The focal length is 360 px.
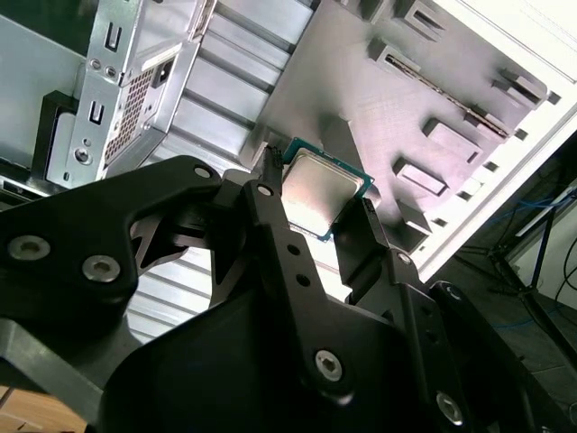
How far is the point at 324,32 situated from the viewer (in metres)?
0.299

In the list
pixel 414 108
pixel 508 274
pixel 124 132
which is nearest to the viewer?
pixel 124 132

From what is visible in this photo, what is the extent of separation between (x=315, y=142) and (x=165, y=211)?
272 millimetres

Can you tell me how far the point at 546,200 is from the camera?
4.269 ft

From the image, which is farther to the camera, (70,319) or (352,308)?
(352,308)

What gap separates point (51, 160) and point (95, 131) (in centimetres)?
3.3

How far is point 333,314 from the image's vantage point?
78 millimetres

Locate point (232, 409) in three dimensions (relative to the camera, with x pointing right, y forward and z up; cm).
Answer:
(-0.9, 5.8, -3.2)

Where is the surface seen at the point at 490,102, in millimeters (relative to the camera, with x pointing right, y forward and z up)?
(188, 327, 104)

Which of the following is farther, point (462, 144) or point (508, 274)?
point (508, 274)

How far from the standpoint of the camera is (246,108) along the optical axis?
13.42 inches

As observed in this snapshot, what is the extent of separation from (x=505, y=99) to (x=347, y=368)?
1.140 ft

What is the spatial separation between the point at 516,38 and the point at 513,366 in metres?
0.310

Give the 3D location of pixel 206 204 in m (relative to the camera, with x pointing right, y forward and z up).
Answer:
(-0.024, 0.107, 0.003)

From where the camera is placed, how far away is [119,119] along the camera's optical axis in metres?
0.182

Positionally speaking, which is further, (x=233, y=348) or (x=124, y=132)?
(x=124, y=132)

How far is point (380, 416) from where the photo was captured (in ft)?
0.220

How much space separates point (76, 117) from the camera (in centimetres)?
17.3

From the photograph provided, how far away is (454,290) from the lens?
0.118 metres

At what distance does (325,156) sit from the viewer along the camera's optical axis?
0.150m

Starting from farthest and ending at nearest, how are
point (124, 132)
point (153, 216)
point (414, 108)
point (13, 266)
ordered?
point (414, 108), point (124, 132), point (153, 216), point (13, 266)

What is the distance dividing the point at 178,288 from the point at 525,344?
78.07 inches

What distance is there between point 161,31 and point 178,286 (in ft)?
1.139
